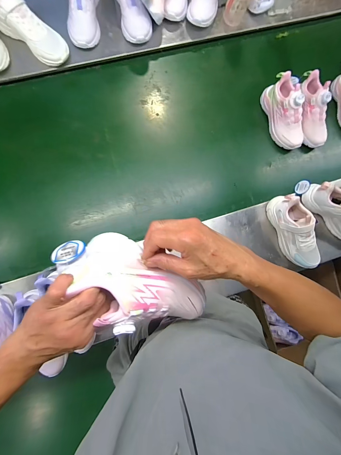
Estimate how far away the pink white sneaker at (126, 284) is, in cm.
32.3
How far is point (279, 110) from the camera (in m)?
0.669
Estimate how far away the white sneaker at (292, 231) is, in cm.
64.9
